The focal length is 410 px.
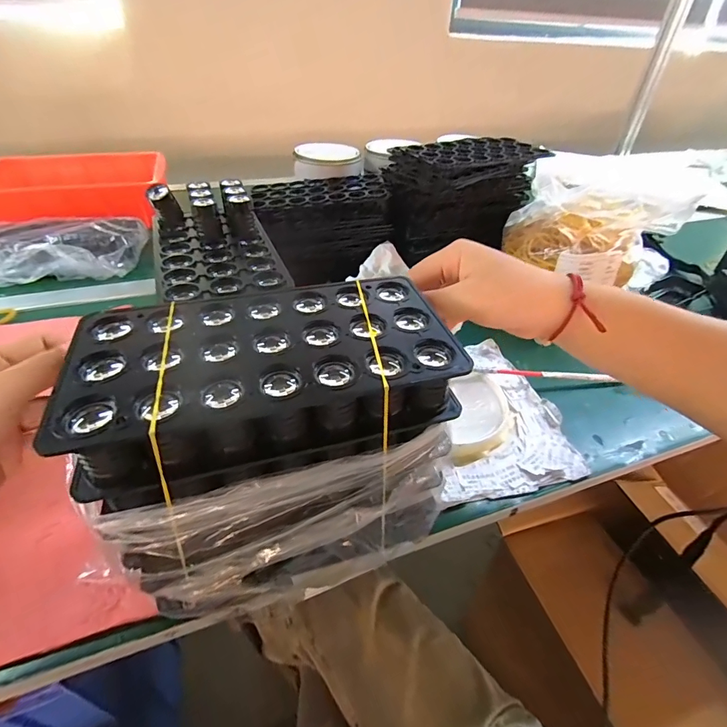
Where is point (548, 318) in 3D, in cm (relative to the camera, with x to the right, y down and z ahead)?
(12.8, -3.2, 27.8)

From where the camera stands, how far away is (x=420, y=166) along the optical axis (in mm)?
503

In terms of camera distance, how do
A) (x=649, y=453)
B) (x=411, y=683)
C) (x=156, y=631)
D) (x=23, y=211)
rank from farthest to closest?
(x=23, y=211) → (x=411, y=683) → (x=649, y=453) → (x=156, y=631)

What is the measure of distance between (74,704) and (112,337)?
635 mm

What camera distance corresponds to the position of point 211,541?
0.226m

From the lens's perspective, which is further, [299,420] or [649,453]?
[649,453]

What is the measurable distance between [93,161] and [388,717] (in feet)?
3.283

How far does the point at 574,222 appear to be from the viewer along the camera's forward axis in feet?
1.667

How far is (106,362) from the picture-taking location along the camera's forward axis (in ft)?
0.657

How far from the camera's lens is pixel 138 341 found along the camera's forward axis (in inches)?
8.38

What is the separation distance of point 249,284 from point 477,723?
48.6 centimetres

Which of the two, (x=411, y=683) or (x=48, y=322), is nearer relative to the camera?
(x=411, y=683)

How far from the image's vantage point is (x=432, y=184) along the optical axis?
50.3 cm

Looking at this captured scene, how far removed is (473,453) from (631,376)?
14.9 centimetres

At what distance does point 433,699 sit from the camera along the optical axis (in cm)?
43.5

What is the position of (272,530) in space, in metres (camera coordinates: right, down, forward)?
(-0.053, 0.097, 0.242)

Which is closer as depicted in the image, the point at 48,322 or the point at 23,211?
the point at 48,322

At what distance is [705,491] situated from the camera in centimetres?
84.8

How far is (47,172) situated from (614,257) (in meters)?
0.956

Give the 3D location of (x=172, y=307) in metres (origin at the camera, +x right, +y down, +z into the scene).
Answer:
(-0.111, -0.033, 0.237)

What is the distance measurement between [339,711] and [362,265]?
0.553 meters

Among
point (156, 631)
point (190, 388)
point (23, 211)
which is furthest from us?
point (23, 211)

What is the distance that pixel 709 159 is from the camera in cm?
126.0
